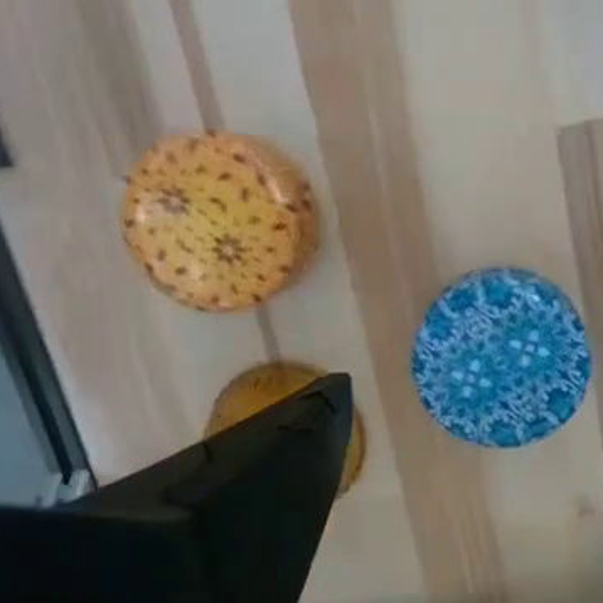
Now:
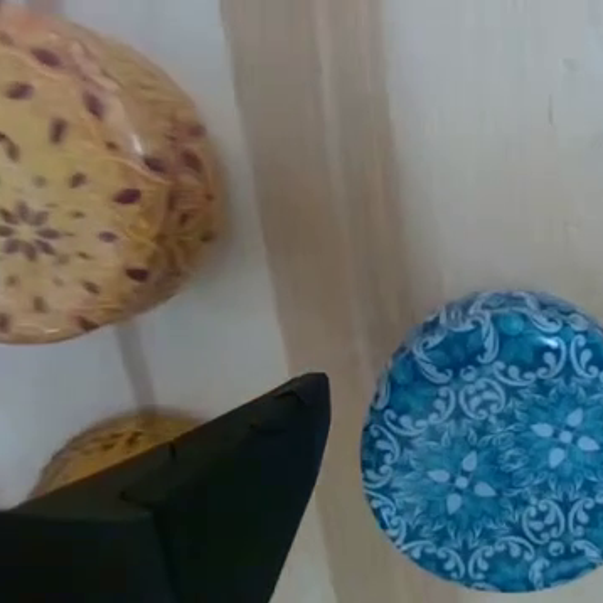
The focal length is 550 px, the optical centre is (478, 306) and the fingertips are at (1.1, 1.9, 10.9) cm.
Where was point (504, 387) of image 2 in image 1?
[490, 319]
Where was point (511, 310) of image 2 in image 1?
[492, 275]
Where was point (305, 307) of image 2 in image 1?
[371, 283]
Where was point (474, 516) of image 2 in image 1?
[479, 398]
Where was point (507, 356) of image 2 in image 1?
[490, 300]
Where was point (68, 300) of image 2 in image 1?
[249, 285]
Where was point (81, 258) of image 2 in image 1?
[256, 262]
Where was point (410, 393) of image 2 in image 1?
[437, 325]
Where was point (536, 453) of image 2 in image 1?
[513, 359]
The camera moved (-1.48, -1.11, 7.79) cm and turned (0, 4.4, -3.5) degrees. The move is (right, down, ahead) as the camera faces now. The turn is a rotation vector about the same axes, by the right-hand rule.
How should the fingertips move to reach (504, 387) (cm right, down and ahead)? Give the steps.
Match in image 1: (490, 319)
Lens distortion: small
Without the rotation = (490, 319) rotated by (0, -4.4, 3.5) degrees = (447, 318)
Shift in y = 318 − 387 = -69 px
Pixels from centre = 318 − 306 = 12 px
Depth = (focal length × move down − pixels from centre × move ahead) ÷ shift = (550 × (-1.11) − 12 × 7.79) ÷ (-69) = (-610.5 − 93.48) ÷ (-69) = -703.98 ÷ (-69) = 10.2 cm
Right of the camera = (x − centre x) × depth ÷ focal length = (504 − 478) × 10.2 ÷ 550 = 0.5 cm
Down from the camera = (y − centre y) × depth ÷ focal length = (387 − 306) × 10.2 ÷ 550 = 1.5 cm
Offset = (right, down, depth) − fingertips = (0.5, 1.5, 10.2) − (1.1, 1.9, 10.9) = (-0.6, -0.4, -0.7) cm
Between the fingers? yes
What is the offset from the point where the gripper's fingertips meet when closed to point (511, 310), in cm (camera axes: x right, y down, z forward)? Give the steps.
Match in image 1: (492, 275)
Lens distortion: small
Without the rotation = (492, 275) rotated by (0, -4.4, 3.5) degrees = (452, 275)
Shift in x = 452 − 511 = -59 px
Pixels from centre = 452 − 478 = -26 px
Depth = (focal length × move right − pixels from centre × move ahead) ÷ shift = (550 × (-1.48) − (-26) × 7.79) ÷ (-59) = (-814 − (-202.54)) ÷ (-59) = -611.46 ÷ (-59) = 10.4 cm
Right of the camera = (x − centre x) × depth ÷ focal length = (511 − 478) × 10.4 ÷ 550 = 0.6 cm
Down from the camera = (y − centre y) × depth ÷ focal length = (310 − 306) × 10.4 ÷ 550 = 0.1 cm
Offset = (right, down, depth) − fingertips = (0.6, 0.1, 10.4) − (1.1, 1.9, 10.9) = (-0.5, -1.8, -0.5) cm
Between the fingers? no
